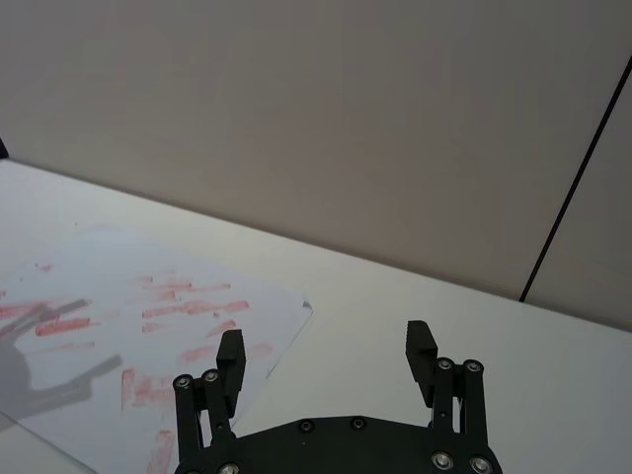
What distance separates the paper at (149, 286) from the camera? Reply in plain English.
About 39.5 cm from the camera.
the camera and point (246, 454) less than 20 cm apart?
yep
Seen from the camera, which is farther off, point (100, 195) or point (354, 149)? Reply in plain English.
Point (100, 195) is deeper.
Let me know the depth of point (512, 316). Reply in plain English.
Close to 39.3 cm.
Which is farther from the spot the photo was taken from, point (355, 202) or point (46, 74)? Reply in plain English.
The farther one is point (46, 74).
depth of point (606, 109)
Reply in plain English.
Looks like 29.3 cm.
Measure the straight-line distance from point (246, 454) to the paper at (149, 286). Reply in plain English.
Somewhere around 32.8 cm.
Determine the distance from point (46, 74) to point (354, 149). Reply in plain English.
The distance is about 42.4 cm.
